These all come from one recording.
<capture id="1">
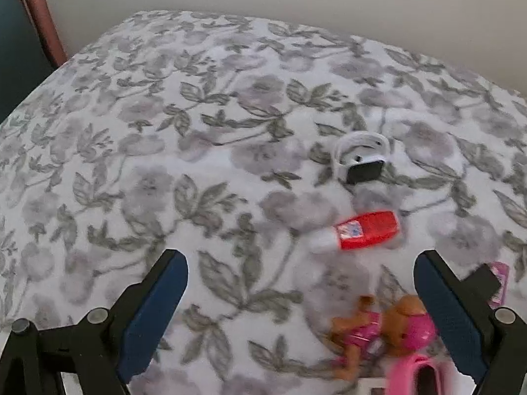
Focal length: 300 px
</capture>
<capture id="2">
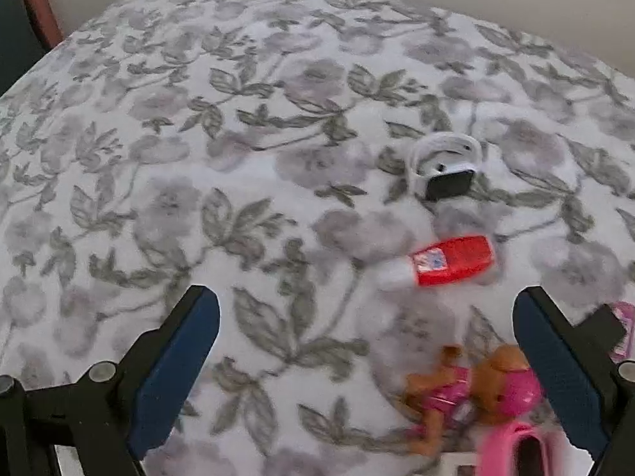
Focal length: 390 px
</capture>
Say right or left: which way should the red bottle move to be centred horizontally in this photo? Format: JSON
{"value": "left"}
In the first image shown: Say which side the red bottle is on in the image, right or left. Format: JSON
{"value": "right"}
